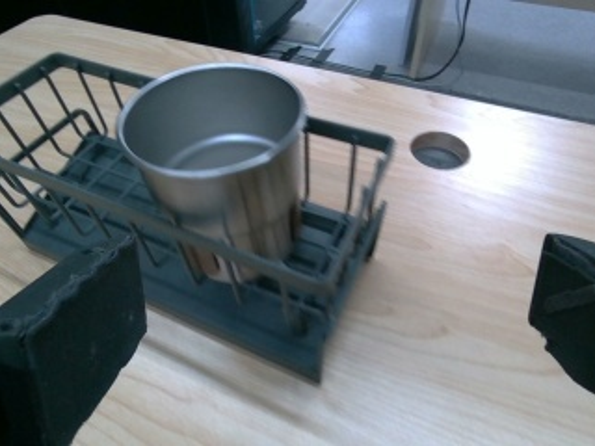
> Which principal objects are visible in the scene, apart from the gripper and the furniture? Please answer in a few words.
A metal cup and a dark wire basket
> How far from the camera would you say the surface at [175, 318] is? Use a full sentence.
Seen from the camera, the surface at [175, 318] lies at a depth of 252 millimeters.
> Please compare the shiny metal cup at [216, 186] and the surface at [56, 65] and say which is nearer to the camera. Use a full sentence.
When the shiny metal cup at [216, 186] and the surface at [56, 65] are compared by distance to the camera, the closer is the shiny metal cup at [216, 186].
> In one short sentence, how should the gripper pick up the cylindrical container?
Grasp it by the rim and lift it straight up.
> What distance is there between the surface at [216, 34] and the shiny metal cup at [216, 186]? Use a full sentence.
The vector from the surface at [216, 34] to the shiny metal cup at [216, 186] has a length of 1502 millimeters.
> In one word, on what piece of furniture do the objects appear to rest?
Table
